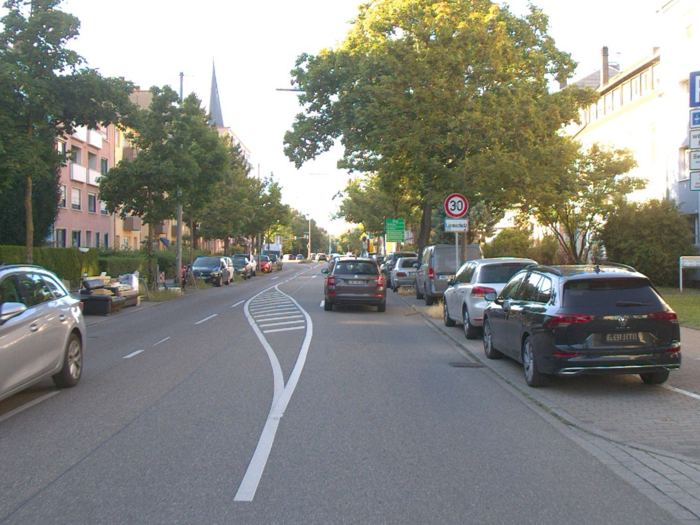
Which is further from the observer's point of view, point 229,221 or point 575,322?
point 229,221

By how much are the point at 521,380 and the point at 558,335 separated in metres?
1.27

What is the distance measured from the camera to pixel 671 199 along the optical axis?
105 feet

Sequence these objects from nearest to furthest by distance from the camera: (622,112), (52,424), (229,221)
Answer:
1. (52,424)
2. (622,112)
3. (229,221)

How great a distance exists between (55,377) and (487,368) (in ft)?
19.5

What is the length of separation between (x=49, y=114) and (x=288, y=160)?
46.3ft

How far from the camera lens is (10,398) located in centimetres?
765

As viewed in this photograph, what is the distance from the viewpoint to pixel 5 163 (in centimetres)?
1600

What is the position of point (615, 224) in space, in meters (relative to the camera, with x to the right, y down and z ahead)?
(11.07, -1.50, 32.63)

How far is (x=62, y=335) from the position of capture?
9090 mm

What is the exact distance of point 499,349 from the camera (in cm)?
1235

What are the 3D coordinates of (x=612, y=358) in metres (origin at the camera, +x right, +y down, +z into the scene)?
(3.00, 1.04, 8.97)

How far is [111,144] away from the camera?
6294 cm

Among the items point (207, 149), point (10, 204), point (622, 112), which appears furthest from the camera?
point (622, 112)

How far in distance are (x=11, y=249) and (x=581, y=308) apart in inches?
903

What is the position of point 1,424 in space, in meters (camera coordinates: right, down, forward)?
(-3.24, 1.43, 7.41)

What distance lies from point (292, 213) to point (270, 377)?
67.4 metres

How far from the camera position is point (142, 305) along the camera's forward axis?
2571 centimetres

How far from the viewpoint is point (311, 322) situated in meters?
18.0

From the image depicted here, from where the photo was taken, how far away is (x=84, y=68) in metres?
17.3

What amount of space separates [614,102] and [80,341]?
133ft

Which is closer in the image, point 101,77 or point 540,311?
point 540,311

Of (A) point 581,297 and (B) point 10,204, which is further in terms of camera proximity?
(B) point 10,204
